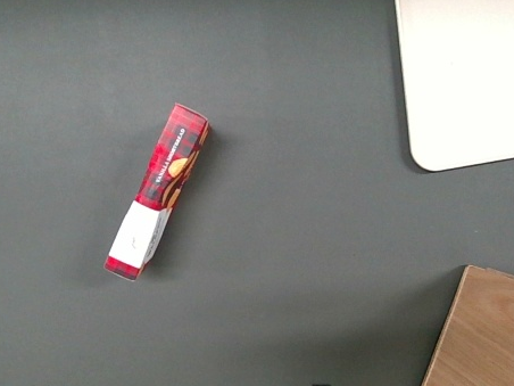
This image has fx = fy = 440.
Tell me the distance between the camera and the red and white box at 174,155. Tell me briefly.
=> About 502 mm from the camera.
